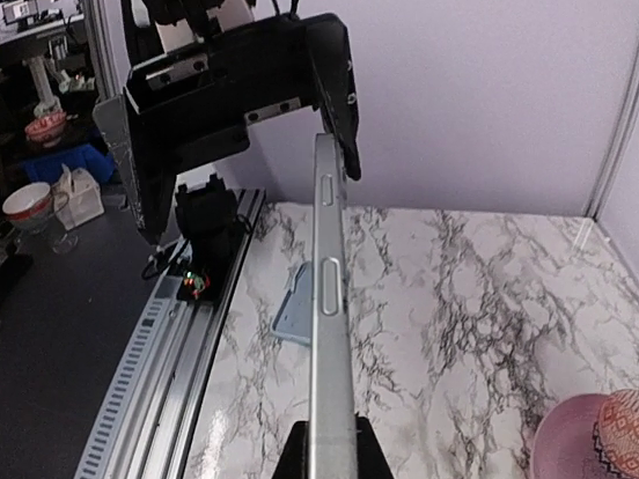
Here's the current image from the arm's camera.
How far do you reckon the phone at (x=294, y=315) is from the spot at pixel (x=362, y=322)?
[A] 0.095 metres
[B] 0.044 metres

[A] 0.095 metres

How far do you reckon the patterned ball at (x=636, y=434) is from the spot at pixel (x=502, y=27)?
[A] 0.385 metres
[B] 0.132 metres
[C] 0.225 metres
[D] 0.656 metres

[D] 0.656 metres

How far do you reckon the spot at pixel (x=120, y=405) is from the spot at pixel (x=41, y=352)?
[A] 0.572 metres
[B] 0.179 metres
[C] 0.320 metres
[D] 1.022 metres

[B] 0.179 metres

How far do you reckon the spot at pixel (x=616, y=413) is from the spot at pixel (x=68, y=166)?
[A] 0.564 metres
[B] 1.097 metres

[B] 1.097 metres

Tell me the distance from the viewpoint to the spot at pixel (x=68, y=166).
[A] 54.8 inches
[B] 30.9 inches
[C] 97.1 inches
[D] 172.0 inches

[B] 30.9 inches

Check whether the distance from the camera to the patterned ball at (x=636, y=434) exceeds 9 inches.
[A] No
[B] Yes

[B] Yes

